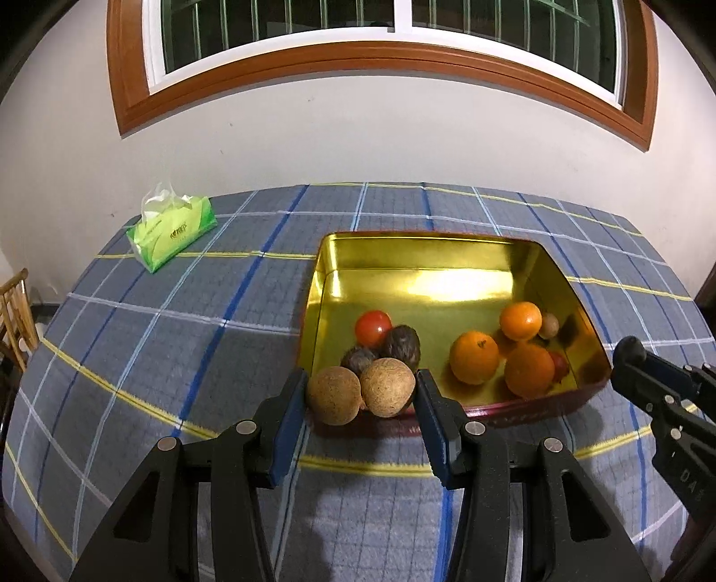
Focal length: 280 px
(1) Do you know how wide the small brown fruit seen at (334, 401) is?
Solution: approximately 2.2 centimeters
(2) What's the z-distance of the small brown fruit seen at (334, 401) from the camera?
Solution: approximately 10.1 centimeters
